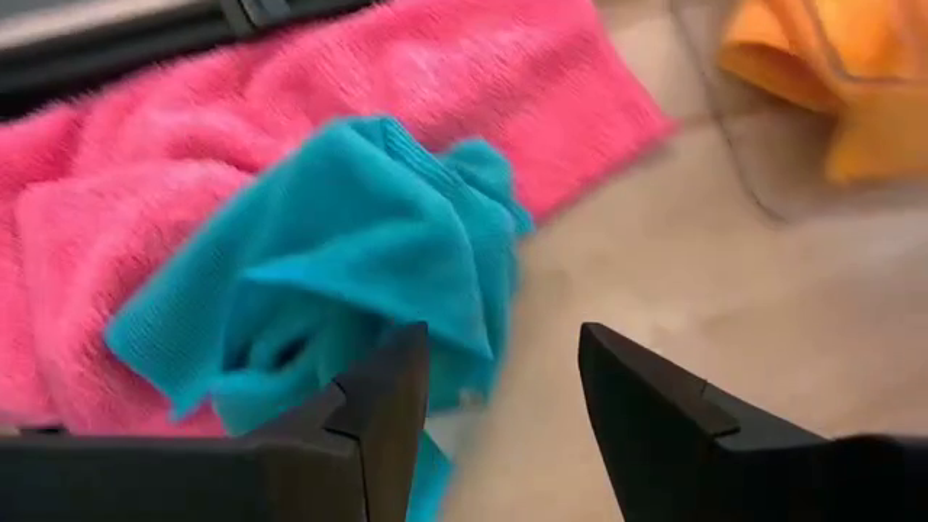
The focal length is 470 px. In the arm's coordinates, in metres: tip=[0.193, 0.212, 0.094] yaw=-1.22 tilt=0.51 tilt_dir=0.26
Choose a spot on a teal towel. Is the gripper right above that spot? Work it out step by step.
Teal towel: at (348, 247)
Spot straight below the gripper: (492, 345)
Offset right in the picture ~ -0.046 m
Offset up in the picture ~ 0.029 m
Picture right, in the arm's axes = (cos(yaw), sin(yaw)) = (cos(-1.22), sin(-1.22)) = (0.344, -0.939)
Picture up, in the arm's axes = (-sin(yaw), cos(yaw)) = (0.939, 0.344)
Move = offset right * picture right + offset up * picture up = -0.046 * (0.344, -0.939) + 0.029 * (0.939, 0.344) = (0.011, 0.053) m
New position = tip + move = (0.193, 0.212) + (0.011, 0.053) = (0.204, 0.265) m
Length of the move = sqrt(0.011**2 + 0.053**2) = 0.054 m
Lined up (within 0.02 m)? 0.054 >= 0.02, so no
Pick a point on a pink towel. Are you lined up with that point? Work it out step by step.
Pink towel: at (131, 216)
Spot straight below the gripper: (492, 345)
Offset right in the picture ~ -0.140 m
Offset up in the picture ~ 0.049 m
Picture right, in the arm's axes = (cos(yaw), sin(yaw)) = (cos(-1.22), sin(-1.22)) = (0.344, -0.939)
Picture up, in the arm's axes = (-sin(yaw), cos(yaw)) = (0.939, 0.344)
Move = offset right * picture right + offset up * picture up = -0.140 * (0.344, -0.939) + 0.049 * (0.939, 0.344) = (-0.002, 0.148) m
New position = tip + move = (0.193, 0.212) + (-0.002, 0.148) = (0.191, 0.360) m
Length of the move = sqrt((-0.002)**2 + 0.148**2) = 0.148 m
Lined up (within 0.02 m)? 0.148 >= 0.02, so no
